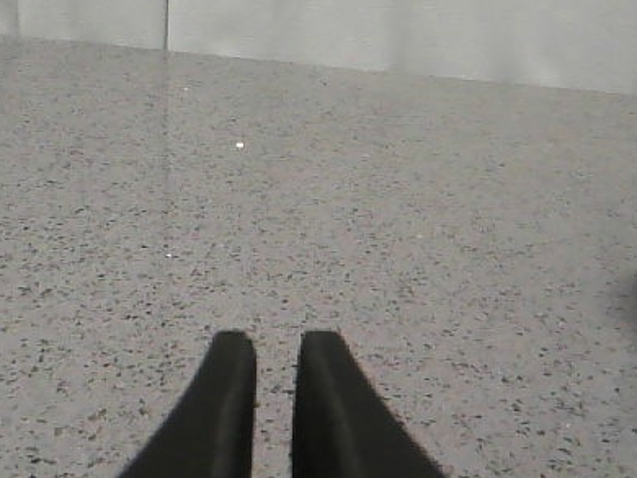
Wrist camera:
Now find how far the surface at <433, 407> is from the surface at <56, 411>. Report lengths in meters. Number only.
0.117
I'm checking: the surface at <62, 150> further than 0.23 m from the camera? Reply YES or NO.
YES.
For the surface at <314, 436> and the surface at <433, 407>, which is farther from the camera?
surface at <433, 407>
